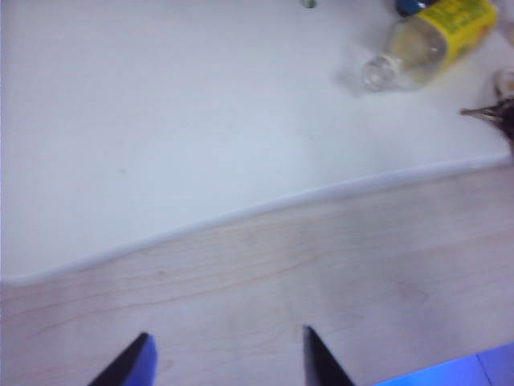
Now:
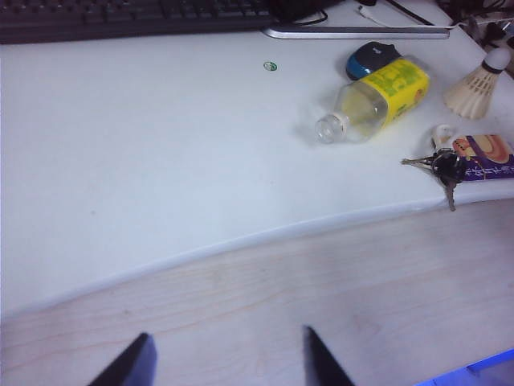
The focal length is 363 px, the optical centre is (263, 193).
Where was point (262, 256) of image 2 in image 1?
[299, 217]
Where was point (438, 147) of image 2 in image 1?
[503, 95]
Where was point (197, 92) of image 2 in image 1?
[229, 37]
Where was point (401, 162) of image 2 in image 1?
[460, 113]
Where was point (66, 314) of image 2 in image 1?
[101, 274]
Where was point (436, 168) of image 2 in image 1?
[500, 119]
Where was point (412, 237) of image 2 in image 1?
[467, 197]
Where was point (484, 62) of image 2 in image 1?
out of view
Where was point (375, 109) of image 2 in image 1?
[433, 50]
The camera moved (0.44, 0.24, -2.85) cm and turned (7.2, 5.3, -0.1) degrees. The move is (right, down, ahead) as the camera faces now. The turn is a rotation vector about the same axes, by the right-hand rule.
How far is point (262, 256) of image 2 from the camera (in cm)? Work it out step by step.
Match in image 1: (299, 217)
Lens distortion: small
With the camera's turn undone = (299, 217) rotated by (-7.2, -5.3, 0.1) degrees = (265, 263)
Shift in y = 263 − 256 = 7 px, too small to triangulate
Depth ≈ 38.5 cm
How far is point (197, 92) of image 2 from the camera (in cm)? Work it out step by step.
Match in image 1: (229, 37)
Lens distortion: small
With the camera's turn undone = (229, 37) rotated by (-7.2, -5.3, 0.1) degrees = (197, 87)
Shift in y = 87 − 92 = -5 px, too small to triangulate
Depth ≈ 43.3 cm
